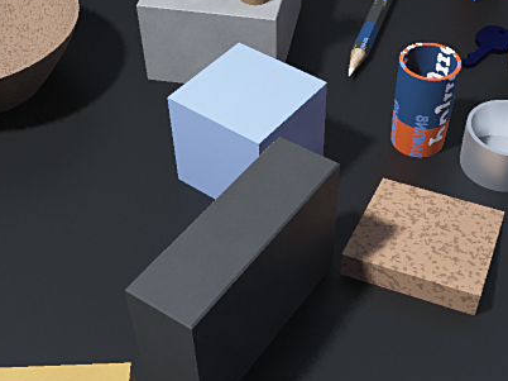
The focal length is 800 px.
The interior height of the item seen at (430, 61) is 1.9 inches.
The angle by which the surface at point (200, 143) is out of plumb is 0°.
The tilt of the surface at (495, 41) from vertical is 89°.
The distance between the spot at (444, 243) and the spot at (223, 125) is 4.5 inches.
